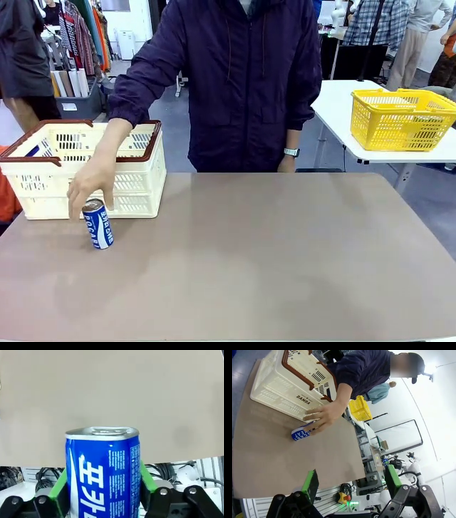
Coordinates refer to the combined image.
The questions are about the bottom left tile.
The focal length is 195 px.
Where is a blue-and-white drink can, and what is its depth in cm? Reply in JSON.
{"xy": [103, 480], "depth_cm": 9.7}
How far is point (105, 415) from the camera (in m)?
0.447
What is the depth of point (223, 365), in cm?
28.4
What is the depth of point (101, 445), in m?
0.099
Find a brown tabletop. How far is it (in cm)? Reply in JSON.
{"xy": [115, 352], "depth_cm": 40.3}
